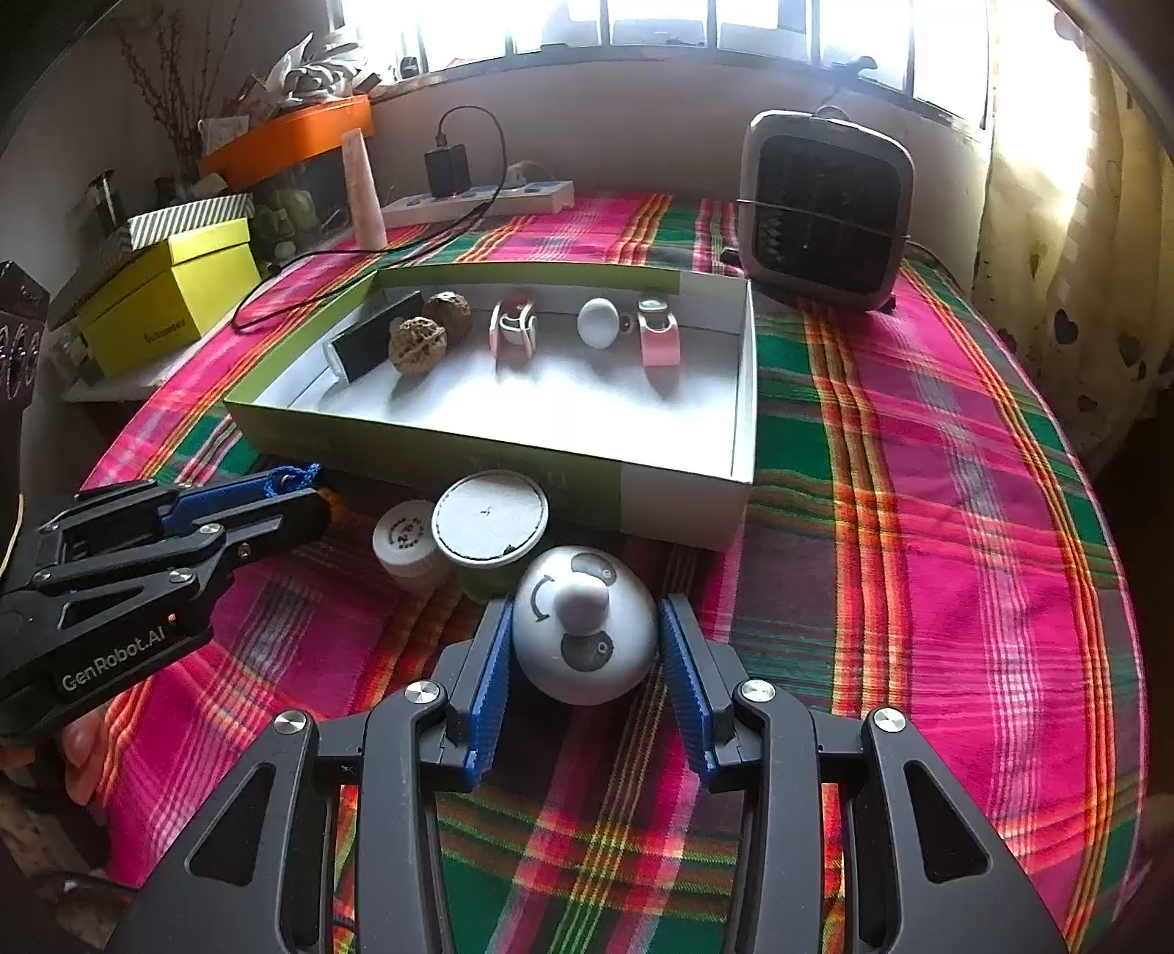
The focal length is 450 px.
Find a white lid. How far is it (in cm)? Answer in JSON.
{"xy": [491, 518], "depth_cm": 12.5}
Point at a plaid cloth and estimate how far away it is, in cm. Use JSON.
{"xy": [923, 558], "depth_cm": 13.8}
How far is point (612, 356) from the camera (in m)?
0.223
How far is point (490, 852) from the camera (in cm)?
9.1
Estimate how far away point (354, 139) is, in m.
0.309
